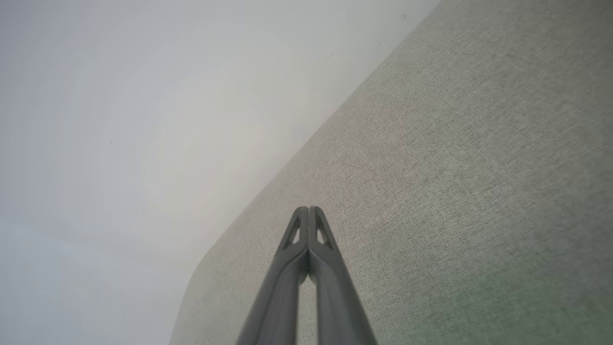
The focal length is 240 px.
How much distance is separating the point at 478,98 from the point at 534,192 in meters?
0.08

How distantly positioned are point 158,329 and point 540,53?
1.25 meters

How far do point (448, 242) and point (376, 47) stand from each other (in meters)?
0.49

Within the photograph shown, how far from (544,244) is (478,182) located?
45mm

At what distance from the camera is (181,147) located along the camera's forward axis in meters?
0.57

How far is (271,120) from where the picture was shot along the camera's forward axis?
0.60m

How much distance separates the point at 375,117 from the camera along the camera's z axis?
0.26 meters

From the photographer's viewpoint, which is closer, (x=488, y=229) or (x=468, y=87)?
(x=488, y=229)

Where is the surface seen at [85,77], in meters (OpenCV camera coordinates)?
(-0.475, -0.201, 0.488)

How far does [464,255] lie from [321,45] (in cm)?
49.2

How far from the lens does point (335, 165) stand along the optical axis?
10.72 inches

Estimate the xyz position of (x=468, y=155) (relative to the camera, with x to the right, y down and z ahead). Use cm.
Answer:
(10.6, -1.0, 15.3)

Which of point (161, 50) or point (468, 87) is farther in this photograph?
point (161, 50)

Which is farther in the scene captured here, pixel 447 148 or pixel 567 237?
pixel 447 148

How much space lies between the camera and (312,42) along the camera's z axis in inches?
19.66

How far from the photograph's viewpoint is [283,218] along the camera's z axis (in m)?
0.31

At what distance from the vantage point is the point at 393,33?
19.49 inches

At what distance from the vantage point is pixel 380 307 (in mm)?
152

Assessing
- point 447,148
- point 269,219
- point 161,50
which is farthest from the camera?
point 161,50

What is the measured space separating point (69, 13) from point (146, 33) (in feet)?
0.45

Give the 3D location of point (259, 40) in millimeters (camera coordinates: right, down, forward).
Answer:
(-97, -270, 488)

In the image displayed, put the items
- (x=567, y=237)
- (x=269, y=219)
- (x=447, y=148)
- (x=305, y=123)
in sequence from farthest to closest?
(x=305, y=123), (x=269, y=219), (x=447, y=148), (x=567, y=237)

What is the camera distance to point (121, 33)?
44.7 centimetres
